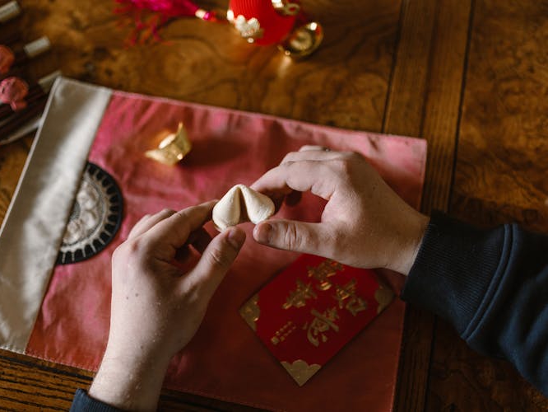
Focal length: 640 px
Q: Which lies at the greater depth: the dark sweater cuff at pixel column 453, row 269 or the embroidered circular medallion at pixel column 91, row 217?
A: The embroidered circular medallion.
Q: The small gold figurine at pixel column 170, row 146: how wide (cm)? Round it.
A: 5cm.
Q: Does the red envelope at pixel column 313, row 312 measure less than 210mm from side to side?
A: Yes.
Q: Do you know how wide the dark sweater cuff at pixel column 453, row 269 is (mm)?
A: 90mm.
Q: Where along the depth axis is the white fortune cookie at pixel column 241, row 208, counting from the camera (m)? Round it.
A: 0.64m.
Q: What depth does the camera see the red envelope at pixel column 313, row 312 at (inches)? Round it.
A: 26in.
